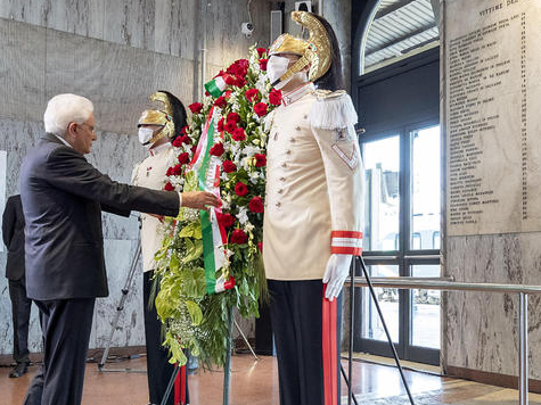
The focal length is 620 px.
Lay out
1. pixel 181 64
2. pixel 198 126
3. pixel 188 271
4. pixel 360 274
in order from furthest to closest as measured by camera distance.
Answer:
pixel 181 64 > pixel 360 274 > pixel 198 126 > pixel 188 271

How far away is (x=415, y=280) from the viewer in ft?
11.9

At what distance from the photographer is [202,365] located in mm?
2915

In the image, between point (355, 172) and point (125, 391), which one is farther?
point (125, 391)

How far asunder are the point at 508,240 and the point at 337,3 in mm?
3738

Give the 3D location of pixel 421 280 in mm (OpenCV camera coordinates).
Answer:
(904, 466, 3644)

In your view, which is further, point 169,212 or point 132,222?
point 132,222

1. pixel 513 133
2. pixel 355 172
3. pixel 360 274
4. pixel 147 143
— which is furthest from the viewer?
pixel 360 274

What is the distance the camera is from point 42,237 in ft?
8.80

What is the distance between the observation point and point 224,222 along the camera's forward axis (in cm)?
265

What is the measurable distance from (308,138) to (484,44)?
342 centimetres

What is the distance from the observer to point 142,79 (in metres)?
7.10

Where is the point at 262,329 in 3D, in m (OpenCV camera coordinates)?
(-0.09, 1.39, 6.71)

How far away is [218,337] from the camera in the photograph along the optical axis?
8.87 feet

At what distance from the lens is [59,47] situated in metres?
6.59

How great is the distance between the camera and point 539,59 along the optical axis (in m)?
4.75

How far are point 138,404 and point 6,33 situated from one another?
4.12 m

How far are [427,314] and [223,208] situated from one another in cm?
416

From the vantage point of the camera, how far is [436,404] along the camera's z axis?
4201 millimetres

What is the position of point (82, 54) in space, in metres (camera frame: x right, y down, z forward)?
(-2.02, -1.59, 6.72)

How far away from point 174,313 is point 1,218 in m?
4.06

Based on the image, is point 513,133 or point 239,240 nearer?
point 239,240

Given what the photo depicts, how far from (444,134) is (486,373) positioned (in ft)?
6.86
